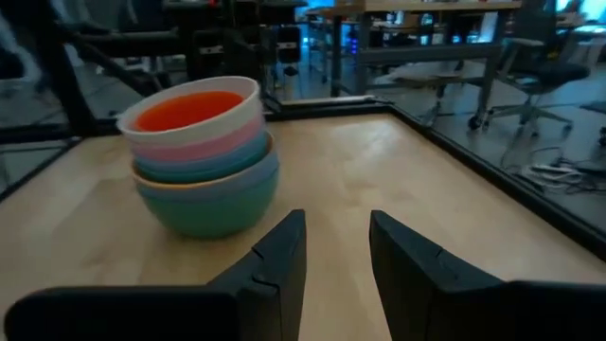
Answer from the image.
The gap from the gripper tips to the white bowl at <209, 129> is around 20.6 cm.
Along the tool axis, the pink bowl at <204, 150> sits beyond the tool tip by 18.1 cm.
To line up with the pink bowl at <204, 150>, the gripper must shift left.
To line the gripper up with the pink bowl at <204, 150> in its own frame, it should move 10.6 cm to the left and 2.7 cm down.
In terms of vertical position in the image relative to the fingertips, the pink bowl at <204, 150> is further up.
